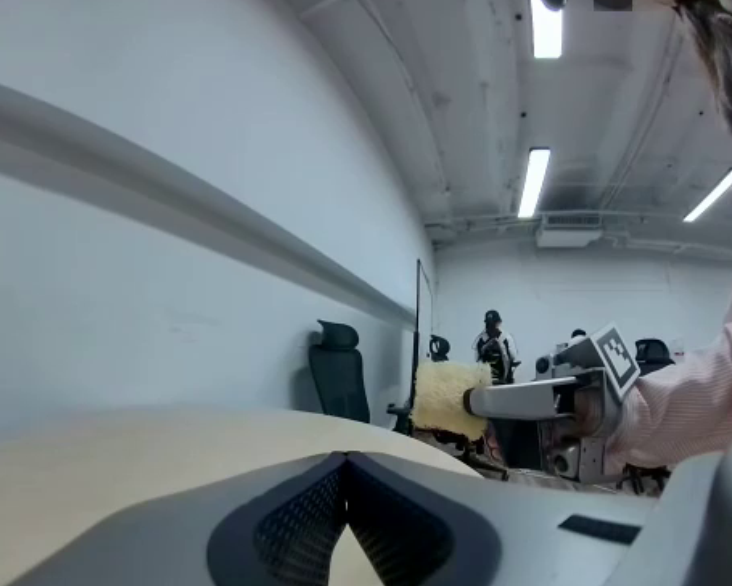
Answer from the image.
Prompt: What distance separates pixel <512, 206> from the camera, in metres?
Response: 3.29

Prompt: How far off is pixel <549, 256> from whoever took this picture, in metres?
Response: 3.58

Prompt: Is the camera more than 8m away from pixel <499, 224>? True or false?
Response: False

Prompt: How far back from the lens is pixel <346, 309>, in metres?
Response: 1.69

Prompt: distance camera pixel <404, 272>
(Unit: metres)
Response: 2.52

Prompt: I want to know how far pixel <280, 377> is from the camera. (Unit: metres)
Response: 1.08

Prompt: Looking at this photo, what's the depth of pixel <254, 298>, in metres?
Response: 0.99

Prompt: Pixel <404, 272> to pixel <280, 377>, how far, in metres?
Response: 1.76

